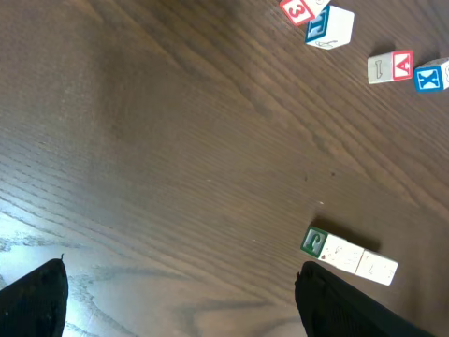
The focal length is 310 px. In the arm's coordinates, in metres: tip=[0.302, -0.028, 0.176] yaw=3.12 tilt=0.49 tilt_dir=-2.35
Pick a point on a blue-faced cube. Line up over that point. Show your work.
Blue-faced cube: pixel (437, 75)
Where the gripper would land: (109, 185)
Offset right in the image ~ 0.365 m
Offset up in the image ~ 0.116 m
Image right, in the arm's axes = (cos(yaw), sin(yaw)) = (cos(3.12), sin(3.12)) = (-1.000, 0.022)
Image up, in the arm's axes = (-sin(yaw), cos(yaw)) = (-0.022, -1.000)
Move = offset right * image right + offset up * image up = 0.365 * (-1.000, 0.022) + 0.116 * (-0.022, -1.000) = (-0.368, -0.108) m
New position = tip + move = (0.302, -0.028) + (-0.368, -0.108) = (-0.066, -0.136) m
Distance to move = sqrt((-0.368)**2 + (-0.108)**2) = 0.384 m
Lined up before moving (within 0.02 m)? 0.384 >= 0.02, so no
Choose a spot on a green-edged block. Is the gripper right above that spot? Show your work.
Green-edged block: pixel (312, 244)
Where the gripper would land: (109, 185)
Offset right in the image ~ 0.214 m
Offset up in the image ~ -0.073 m
Image right, in the arm's axes = (cos(yaw), sin(yaw)) = (cos(3.12), sin(3.12)) = (-1.000, 0.022)
Image up, in the arm's axes = (-sin(yaw), cos(yaw)) = (-0.022, -1.000)
Move = offset right * image right + offset up * image up = 0.214 * (-1.000, 0.022) + (-0.073) * (-0.022, -1.000) = (-0.212, 0.078) m
New position = tip + move = (0.302, -0.028) + (-0.212, 0.078) = (0.090, 0.050) m
Distance to move = sqrt((-0.212)**2 + 0.078**2) = 0.226 m
Lined up (within 0.02 m)? 0.226 >= 0.02, so no
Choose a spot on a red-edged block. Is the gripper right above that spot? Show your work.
Red-edged block: pixel (403, 55)
Where the gripper would land: (109, 185)
Offset right in the image ~ 0.302 m
Offset up in the image ~ 0.131 m
Image right, in the arm's axes = (cos(yaw), sin(yaw)) = (cos(3.12), sin(3.12)) = (-1.000, 0.022)
Image up, in the arm's axes = (-sin(yaw), cos(yaw)) = (-0.022, -1.000)
Move = offset right * image right + offset up * image up = 0.302 * (-1.000, 0.022) + 0.131 * (-0.022, -1.000) = (-0.305, -0.124) m
New position = tip + move = (0.302, -0.028) + (-0.305, -0.124) = (-0.003, -0.152) m
Distance to move = sqrt((-0.305)**2 + (-0.124)**2) = 0.329 m
Lined up (within 0.02 m)? 0.329 >= 0.02, so no
